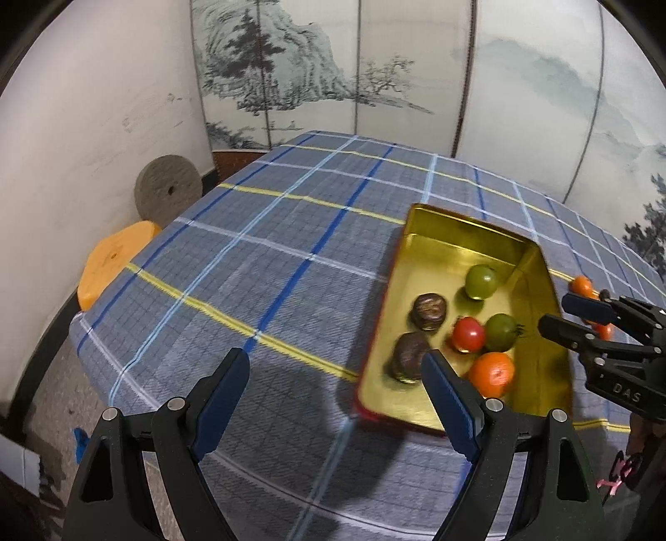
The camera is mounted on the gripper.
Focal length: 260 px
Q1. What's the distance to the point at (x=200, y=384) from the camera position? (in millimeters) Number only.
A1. 76

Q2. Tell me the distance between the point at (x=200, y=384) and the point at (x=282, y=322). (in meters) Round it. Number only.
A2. 0.15

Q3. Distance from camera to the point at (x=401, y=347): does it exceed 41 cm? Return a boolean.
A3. False

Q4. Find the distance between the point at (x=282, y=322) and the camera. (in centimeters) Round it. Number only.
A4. 23

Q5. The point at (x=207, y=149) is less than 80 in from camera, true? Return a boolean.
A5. True

